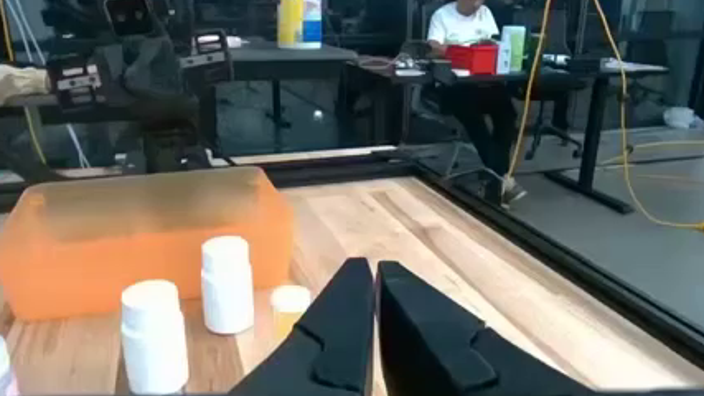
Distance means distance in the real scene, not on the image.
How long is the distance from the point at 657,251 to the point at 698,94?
9.648 feet

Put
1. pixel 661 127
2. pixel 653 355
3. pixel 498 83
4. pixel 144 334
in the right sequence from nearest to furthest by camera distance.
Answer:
1. pixel 144 334
2. pixel 653 355
3. pixel 498 83
4. pixel 661 127

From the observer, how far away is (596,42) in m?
3.749

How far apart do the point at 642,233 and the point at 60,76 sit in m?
2.735

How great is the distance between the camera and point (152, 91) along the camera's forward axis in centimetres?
50.2

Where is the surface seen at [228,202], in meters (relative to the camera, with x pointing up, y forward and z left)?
(-0.005, 0.638, 0.150)

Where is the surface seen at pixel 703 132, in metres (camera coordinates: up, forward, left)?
(0.547, 4.568, -2.932)

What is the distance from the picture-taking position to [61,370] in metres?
0.378

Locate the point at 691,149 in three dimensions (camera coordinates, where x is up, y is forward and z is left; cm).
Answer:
(36.4, 405.9, -251.9)

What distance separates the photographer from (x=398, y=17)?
3.774 metres

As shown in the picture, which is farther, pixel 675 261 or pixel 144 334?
pixel 675 261

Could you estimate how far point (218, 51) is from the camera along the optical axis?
544 mm

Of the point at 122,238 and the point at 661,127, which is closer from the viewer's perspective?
the point at 122,238

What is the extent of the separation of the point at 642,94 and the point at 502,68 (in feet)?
8.588

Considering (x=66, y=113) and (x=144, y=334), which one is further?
(x=66, y=113)

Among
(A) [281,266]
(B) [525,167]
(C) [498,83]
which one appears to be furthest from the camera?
(B) [525,167]

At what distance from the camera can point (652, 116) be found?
181.75 inches

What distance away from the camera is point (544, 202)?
301.7 centimetres

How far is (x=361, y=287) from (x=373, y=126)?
3.061 metres

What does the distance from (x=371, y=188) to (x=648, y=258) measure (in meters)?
2.064

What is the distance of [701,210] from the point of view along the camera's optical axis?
2912mm

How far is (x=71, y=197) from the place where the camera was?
1.879 ft

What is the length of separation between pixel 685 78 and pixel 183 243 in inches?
205.62
